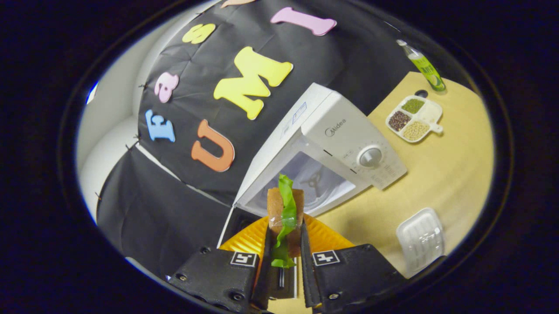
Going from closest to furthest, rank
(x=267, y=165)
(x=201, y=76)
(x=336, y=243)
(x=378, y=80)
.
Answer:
(x=336, y=243) < (x=267, y=165) < (x=378, y=80) < (x=201, y=76)

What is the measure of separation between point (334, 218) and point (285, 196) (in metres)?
0.323

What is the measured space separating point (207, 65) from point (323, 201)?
88.1 centimetres

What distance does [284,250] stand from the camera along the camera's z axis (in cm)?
9.5

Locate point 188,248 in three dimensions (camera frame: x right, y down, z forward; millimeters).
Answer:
(-627, 677, 596)

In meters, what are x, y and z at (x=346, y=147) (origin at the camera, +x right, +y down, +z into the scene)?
(0.102, -0.023, 0.203)

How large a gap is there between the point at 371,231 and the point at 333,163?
0.204m

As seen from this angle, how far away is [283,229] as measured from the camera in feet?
0.342

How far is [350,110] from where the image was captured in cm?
16.5

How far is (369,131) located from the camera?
0.181 meters

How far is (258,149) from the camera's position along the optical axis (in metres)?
0.751

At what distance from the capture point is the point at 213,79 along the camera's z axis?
0.542 m

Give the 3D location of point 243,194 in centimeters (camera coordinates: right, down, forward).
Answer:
(-10.1, 10.5, 35.8)

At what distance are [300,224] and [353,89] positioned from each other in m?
0.634

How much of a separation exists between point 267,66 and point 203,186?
1.085m

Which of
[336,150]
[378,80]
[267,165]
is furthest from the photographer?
[378,80]

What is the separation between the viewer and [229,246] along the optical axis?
0.076 m

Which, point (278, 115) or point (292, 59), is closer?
point (292, 59)

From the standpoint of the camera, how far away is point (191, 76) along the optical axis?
519mm

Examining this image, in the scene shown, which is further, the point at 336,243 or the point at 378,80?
the point at 378,80

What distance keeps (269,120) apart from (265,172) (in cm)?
43.2

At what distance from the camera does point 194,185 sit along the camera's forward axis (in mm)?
1046

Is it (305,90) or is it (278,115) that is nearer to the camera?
(305,90)
